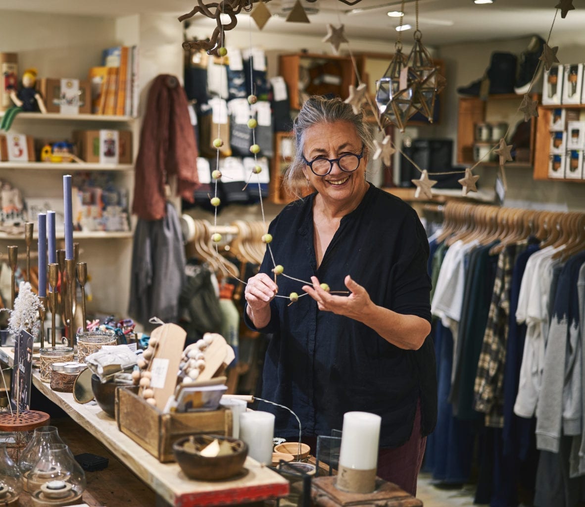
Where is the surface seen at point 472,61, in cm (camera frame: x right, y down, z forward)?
(132, -141, 579)

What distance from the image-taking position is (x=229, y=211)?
546 cm

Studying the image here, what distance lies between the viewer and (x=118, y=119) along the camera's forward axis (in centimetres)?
471

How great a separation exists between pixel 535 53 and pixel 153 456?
4.10m

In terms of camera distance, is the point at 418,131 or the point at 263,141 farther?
the point at 418,131

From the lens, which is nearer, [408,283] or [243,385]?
[408,283]

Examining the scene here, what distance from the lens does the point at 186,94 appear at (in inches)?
197

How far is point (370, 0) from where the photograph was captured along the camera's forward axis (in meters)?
4.08

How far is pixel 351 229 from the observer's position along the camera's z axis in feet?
7.01

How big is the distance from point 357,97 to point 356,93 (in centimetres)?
1

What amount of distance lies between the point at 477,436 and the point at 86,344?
3.32 meters

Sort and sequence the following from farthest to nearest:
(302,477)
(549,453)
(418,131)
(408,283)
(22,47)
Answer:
(418,131), (22,47), (549,453), (408,283), (302,477)

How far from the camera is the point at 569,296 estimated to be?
372cm

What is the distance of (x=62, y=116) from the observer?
4613 millimetres

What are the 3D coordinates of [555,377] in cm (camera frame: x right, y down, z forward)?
(125, 59, 374)

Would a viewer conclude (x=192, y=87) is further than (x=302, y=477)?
Yes

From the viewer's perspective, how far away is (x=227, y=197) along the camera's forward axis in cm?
519

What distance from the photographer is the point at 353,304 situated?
1700mm

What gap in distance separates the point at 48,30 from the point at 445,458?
3.46 m

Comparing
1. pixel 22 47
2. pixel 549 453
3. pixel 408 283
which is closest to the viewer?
pixel 408 283

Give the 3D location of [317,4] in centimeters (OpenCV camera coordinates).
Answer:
(13, -127, 402)

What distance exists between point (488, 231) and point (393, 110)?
8.24 ft

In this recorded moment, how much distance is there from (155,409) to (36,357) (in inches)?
38.8
